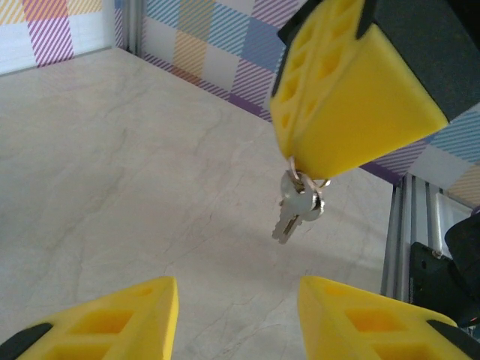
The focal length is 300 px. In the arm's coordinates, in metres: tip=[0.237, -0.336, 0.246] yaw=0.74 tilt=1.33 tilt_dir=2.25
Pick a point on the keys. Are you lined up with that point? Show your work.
Keys: at (298, 206)
Going straight down, the gripper lands: below the picture
Offset right in the picture ≈ 0.012 m
Offset up in the picture ≈ 0.015 m
Picture right, in the arm's axes = (cos(yaw), sin(yaw)) = (cos(0.74), sin(0.74)) = (0.738, 0.674)
Picture up, in the arm's axes = (-sin(yaw), cos(yaw)) = (-0.674, 0.738)
Move = offset right × picture right + offset up × picture up = 0.012 × (0.738, 0.674) + 0.015 × (-0.674, 0.738) = (-0.001, 0.019) m
New position = tip + move = (0.237, -0.336) + (-0.001, 0.019) = (0.236, -0.317) m
Length of the move = √((-0.001)² + 0.019²) = 0.019 m
Lined up (within 0.02 m)? 0.019 < 0.02, so yes
